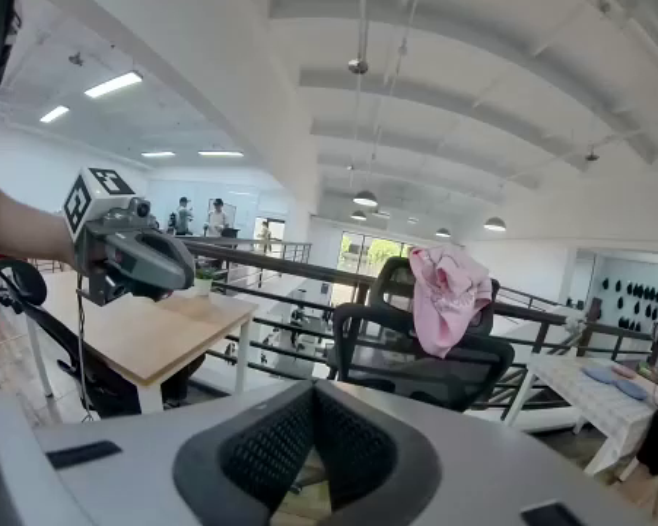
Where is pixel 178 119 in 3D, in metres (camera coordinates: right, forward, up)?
(-3.020, 3.523, 3.002)

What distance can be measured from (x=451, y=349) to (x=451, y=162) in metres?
5.390

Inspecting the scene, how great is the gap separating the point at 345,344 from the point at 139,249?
0.596 metres

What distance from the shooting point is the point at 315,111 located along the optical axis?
3.965 m

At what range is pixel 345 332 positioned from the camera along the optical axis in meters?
0.647

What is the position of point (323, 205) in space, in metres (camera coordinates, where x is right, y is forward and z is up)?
(-0.168, 6.490, 1.727)

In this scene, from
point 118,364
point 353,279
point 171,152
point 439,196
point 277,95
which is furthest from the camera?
point 439,196

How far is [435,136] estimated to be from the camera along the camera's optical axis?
4.063 meters

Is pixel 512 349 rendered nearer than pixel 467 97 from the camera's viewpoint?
Yes

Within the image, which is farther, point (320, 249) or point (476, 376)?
point (320, 249)

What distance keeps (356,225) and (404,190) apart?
5.720ft

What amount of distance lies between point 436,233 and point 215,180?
6466 millimetres

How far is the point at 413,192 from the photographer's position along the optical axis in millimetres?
6091

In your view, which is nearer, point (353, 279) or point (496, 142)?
point (353, 279)

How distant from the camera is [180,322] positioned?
0.762 metres

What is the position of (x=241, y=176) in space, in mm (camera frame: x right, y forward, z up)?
(-2205, 5194, 2238)

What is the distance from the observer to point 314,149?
5.403 metres

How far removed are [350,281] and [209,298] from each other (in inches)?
32.20

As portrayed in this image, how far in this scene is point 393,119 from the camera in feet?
12.625

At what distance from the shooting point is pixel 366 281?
1290mm

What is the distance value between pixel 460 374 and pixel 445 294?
335 millimetres

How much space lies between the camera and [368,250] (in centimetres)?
650.2

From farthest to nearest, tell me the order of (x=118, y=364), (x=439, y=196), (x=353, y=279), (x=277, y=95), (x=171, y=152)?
(x=439, y=196) → (x=171, y=152) → (x=277, y=95) → (x=353, y=279) → (x=118, y=364)
